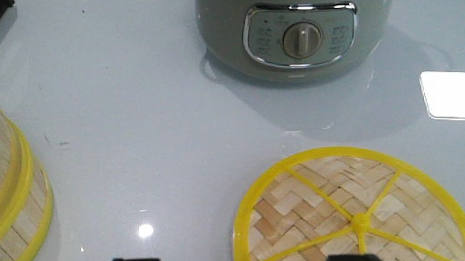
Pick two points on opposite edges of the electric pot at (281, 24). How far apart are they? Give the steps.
Real size ~ 22.2 cm
Opposite edges: (198, 24), (385, 24)
Size in the image = 385 - 198 = 187 px
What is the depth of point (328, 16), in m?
0.455
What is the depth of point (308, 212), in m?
0.402
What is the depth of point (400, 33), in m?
0.616
